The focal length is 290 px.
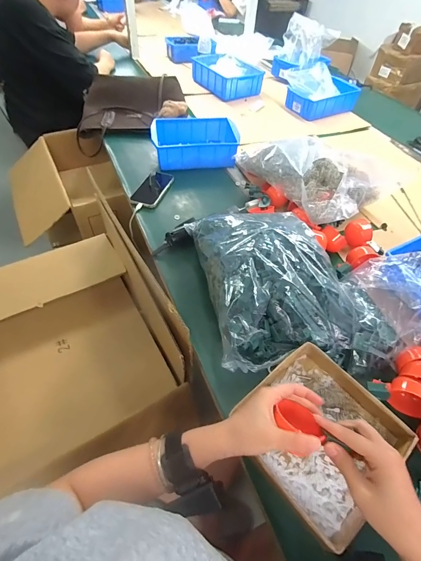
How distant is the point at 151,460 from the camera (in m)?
0.352

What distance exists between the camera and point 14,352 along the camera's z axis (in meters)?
0.633

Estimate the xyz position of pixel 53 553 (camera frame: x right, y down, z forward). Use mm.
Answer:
(-111, 193, 207)

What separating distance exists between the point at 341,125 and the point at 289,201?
0.603 meters

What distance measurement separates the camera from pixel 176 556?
22.8 centimetres

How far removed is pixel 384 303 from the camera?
0.602 meters

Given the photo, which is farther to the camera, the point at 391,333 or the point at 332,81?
the point at 332,81

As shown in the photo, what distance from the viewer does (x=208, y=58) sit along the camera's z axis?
1323 mm

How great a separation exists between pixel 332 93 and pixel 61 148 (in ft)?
3.630

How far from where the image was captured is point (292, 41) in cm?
140.2

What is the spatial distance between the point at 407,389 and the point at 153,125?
89.4 cm

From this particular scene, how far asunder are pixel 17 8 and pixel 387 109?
160.2 centimetres

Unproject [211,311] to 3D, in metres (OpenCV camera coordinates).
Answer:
(0.002, 0.061, 0.579)

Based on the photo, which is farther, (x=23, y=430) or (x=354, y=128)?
(x=354, y=128)

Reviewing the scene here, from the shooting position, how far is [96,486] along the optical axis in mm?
340

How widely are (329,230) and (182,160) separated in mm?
453

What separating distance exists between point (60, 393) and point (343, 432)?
55.1 centimetres

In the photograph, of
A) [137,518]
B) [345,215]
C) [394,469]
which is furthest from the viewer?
[345,215]

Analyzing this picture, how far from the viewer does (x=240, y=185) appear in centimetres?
83.2

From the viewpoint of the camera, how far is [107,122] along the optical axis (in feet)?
3.238

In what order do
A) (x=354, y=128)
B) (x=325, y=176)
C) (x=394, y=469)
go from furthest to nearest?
(x=354, y=128)
(x=325, y=176)
(x=394, y=469)

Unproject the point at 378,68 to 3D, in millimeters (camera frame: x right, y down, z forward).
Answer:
(1247, -1575, 2170)

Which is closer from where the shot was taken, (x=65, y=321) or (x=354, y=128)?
(x=65, y=321)
